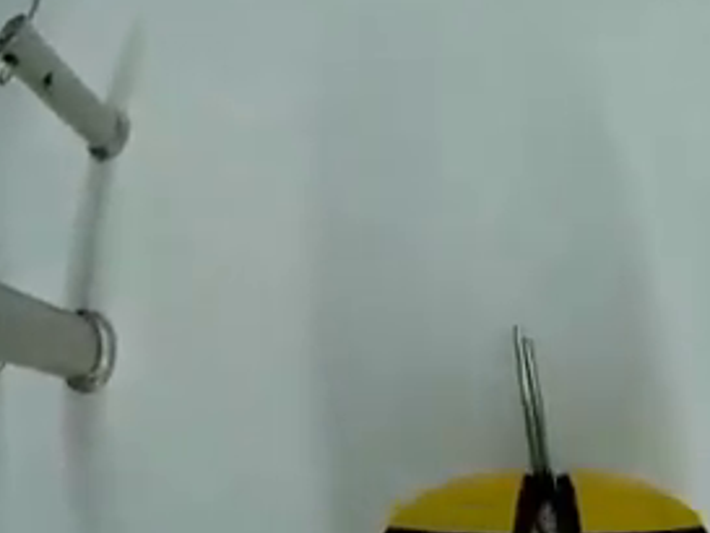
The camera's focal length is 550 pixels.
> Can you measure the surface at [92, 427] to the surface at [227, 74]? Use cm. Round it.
12 cm
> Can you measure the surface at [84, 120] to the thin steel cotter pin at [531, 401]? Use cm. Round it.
16 cm
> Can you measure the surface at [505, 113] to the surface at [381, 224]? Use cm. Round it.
5 cm
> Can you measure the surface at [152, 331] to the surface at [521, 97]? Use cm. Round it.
13 cm
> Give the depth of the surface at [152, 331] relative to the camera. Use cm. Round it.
16 cm
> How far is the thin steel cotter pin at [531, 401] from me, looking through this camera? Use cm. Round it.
12 cm
